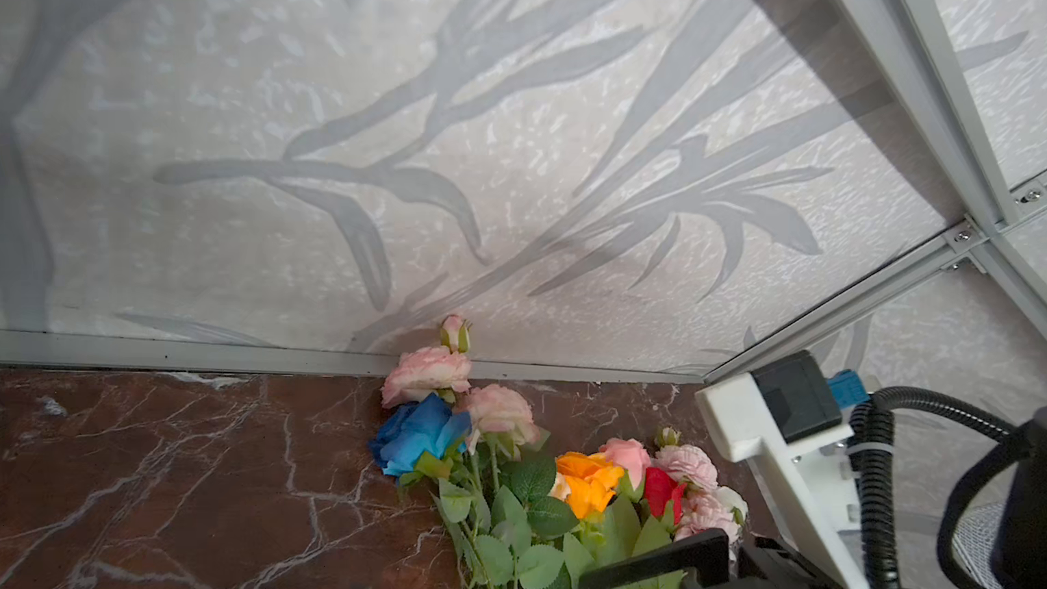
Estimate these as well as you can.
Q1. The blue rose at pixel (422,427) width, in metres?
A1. 0.036 m.

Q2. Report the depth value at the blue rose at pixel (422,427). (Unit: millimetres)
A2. 337 mm.

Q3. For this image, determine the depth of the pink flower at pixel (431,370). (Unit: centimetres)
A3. 36.9 cm.

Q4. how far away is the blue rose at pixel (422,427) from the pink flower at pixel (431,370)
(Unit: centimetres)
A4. 4.9 cm.

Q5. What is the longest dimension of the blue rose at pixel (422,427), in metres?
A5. 0.072 m.

